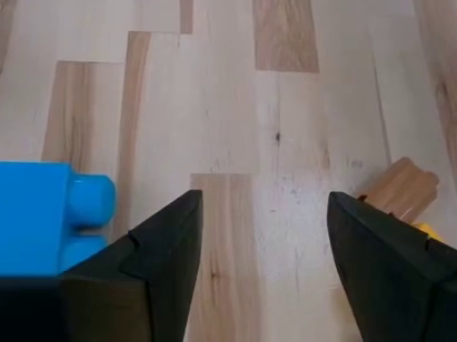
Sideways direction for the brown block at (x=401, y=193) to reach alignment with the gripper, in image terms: left.
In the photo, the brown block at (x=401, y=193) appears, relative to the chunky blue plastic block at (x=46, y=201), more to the right.
